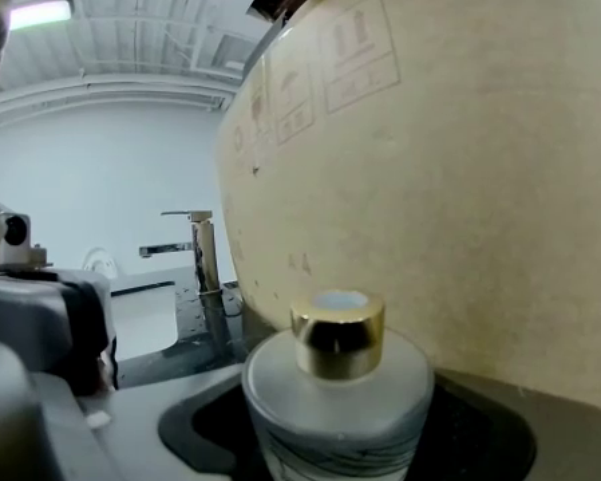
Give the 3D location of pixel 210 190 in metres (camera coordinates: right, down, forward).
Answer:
(-1.075, -0.597, 2.400)

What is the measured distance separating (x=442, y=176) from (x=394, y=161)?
24mm

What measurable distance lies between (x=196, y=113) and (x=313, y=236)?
2.897 meters

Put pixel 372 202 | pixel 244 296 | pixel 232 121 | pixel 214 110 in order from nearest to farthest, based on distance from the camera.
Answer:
1. pixel 372 202
2. pixel 232 121
3. pixel 244 296
4. pixel 214 110

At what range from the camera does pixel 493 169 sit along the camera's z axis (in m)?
0.053

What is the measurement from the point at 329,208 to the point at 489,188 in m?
0.089

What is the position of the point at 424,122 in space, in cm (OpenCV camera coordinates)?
(5.0, -5.2, 7.1)

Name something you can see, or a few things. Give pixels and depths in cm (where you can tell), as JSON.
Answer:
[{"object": "large cardboard box", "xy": [471, 170], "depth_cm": 6.0}, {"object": "gold cap", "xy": [339, 332], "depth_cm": 6.2}, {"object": "small frosted-glass bottle", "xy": [335, 446]}]

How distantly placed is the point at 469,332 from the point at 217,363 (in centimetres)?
21.3

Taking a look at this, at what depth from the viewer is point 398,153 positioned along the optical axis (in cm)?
8.4

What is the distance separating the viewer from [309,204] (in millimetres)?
145

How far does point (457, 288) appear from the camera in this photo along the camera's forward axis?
0.231ft

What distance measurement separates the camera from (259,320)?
0.910ft

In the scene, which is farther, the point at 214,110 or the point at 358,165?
the point at 214,110

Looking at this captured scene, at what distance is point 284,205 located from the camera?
0.575 ft

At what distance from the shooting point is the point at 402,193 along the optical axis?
0.283 feet

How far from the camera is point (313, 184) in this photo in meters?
0.137

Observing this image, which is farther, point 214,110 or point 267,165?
point 214,110
